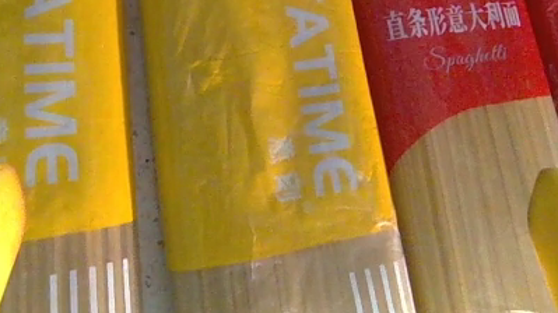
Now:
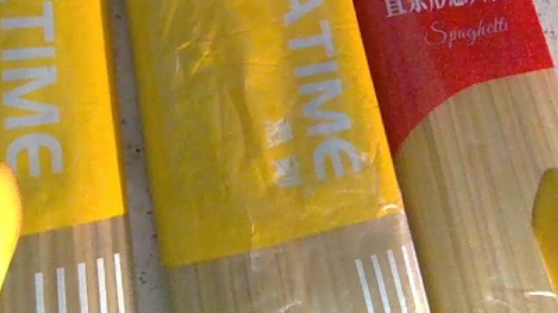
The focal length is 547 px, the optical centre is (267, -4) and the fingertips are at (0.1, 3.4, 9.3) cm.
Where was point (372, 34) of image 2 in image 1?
[374, 57]
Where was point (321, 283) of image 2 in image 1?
[316, 293]
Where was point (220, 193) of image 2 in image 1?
[224, 205]
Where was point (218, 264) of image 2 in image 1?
[221, 272]
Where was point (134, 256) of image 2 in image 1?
[141, 261]
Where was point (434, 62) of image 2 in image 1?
[432, 86]
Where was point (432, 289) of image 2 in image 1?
[422, 303]
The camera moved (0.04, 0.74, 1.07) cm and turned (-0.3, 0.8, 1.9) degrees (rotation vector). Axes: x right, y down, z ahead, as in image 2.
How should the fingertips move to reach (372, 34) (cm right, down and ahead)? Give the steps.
Match in image 1: (374, 57)
Lens distortion: small
Corrected for the turn = (374, 57) rotated by (0.3, -0.8, -1.9) degrees = (368, 51)
Parallax in y = 51 - 34 = 17 px
Pixels from centre = 51 - (-4) = 55 px
Depth = (focal length * move down - pixels from centre * move ahead) / parallax = (547 * 0.74 - 55 * 1.07) / 17 = (404.78 - 58.85) / 17 = 345.93 / 17 = 20.3 cm
Right of the camera = (x - centre x) * depth / focal length = (372 - 267) * 20.3 / 547 = 3.9 cm
Down from the camera = (y - centre y) * depth / focal length = (34 - (-4)) * 20.3 / 547 = 1.4 cm
Offset = (right, down, depth) - fingertips = (3.9, 1.4, 20.3) - (0.1, 3.4, 9.3) = (3.8, -2.0, 11.0) cm
Between the fingers? no
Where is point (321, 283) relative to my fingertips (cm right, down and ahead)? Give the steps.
Match in image 1: (316, 293)
Lens distortion: small
Corrected for the turn = (316, 293) rotated by (0.3, -0.8, -1.9) degrees = (318, 287)
Parallax in y = 287 - 283 = 4 px, too small to triangulate
Depth: about 16.9 cm
Right of the camera = (x - centre x) * depth / focal length = (321 - 267) * 16.9 / 547 = 1.7 cm
Down from the camera = (y - centre y) * depth / focal length = (283 - (-4)) * 16.9 / 547 = 8.9 cm
Offset = (right, down, depth) - fingertips = (1.7, 8.9, 16.9) - (0.1, 3.4, 9.3) = (1.6, 5.5, 7.6) cm
Between the fingers? no
